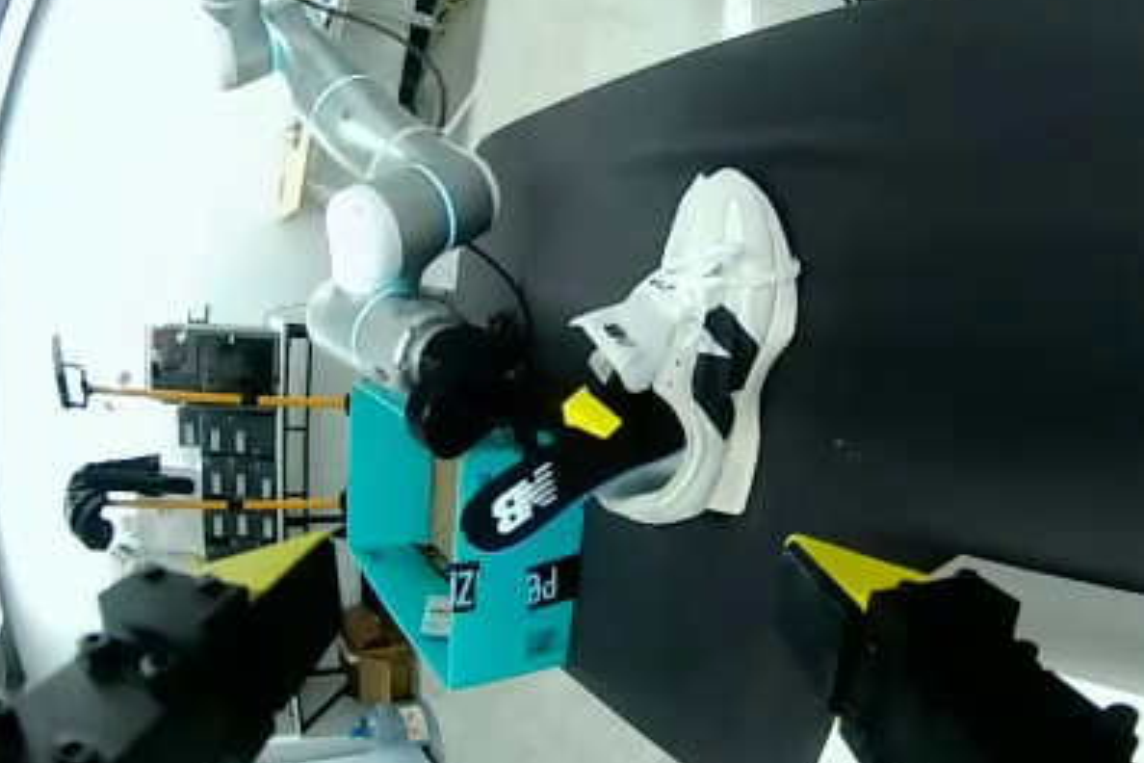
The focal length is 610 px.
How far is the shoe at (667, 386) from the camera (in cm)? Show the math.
Actual span ≈ 28.3 cm
Endpoints: (631, 519), (727, 168)
Span in pixels = √((727 − 631)² + (519 − 168)²) = 364 px
Distance from the camera = focal length × actual span ÷ span in pixels = 610 × 28.3 ÷ 364 = 47.4 cm
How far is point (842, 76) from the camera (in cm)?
41.4
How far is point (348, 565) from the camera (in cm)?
341.2
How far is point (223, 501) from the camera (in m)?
2.442
